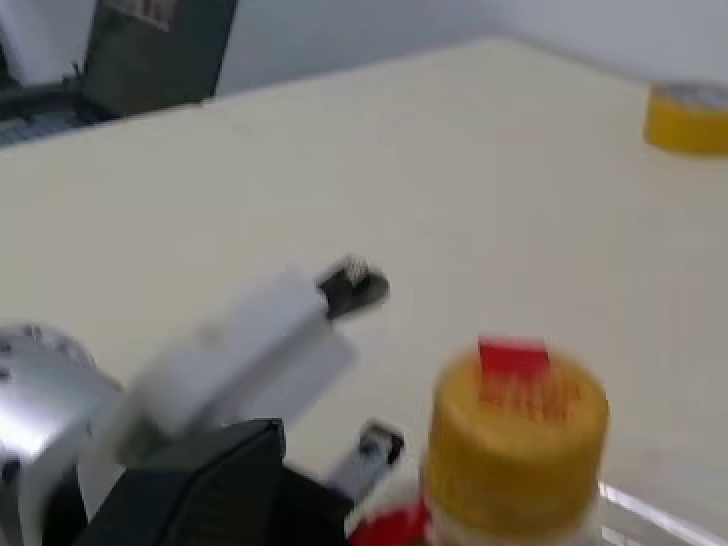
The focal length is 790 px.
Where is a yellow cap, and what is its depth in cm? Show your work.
Location: (521, 413)
Edges: (500, 536), (532, 345)
Span in pixels = sqrt((532 - 500)^2 + (536 - 345)^2) = 194 px
Real span: about 3.3 cm
Depth = focal length * real span / span in pixels = 790 * 3.3 / 194 = 13.4 cm
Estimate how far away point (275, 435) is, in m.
0.10
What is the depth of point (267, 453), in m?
0.10
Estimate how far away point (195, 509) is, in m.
0.07
